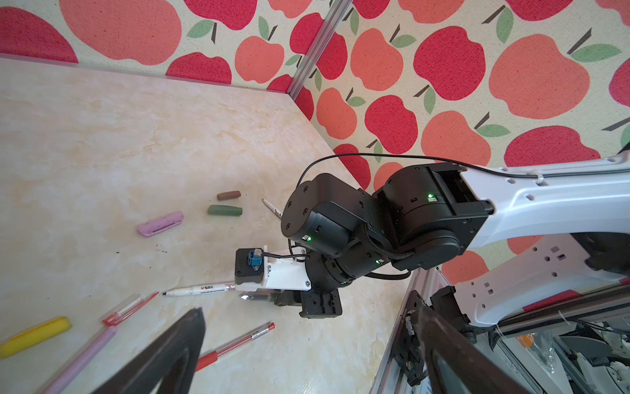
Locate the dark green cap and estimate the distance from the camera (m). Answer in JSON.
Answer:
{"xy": [225, 210], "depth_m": 0.383}

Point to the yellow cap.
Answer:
(34, 333)

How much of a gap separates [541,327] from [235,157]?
35.47 inches

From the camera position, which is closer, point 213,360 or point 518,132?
point 213,360

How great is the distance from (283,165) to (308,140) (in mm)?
190

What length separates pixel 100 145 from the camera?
1.096ft

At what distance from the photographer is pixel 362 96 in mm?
752

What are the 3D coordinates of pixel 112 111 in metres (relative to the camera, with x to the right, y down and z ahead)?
(-0.338, -0.130, 0.378)

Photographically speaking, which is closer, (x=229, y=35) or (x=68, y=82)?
(x=68, y=82)

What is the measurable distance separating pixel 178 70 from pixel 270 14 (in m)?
0.285

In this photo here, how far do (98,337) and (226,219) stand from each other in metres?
0.201

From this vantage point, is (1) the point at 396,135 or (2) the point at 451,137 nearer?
(2) the point at 451,137

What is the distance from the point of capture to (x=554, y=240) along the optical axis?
0.298m

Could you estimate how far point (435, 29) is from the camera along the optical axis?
0.601 meters

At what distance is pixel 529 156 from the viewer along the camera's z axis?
553mm

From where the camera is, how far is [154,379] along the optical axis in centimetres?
6.6

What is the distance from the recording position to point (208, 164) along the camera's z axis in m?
0.431

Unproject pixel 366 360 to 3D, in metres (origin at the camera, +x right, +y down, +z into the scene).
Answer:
(0.099, 0.276, 0.387)

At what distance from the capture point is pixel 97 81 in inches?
15.50
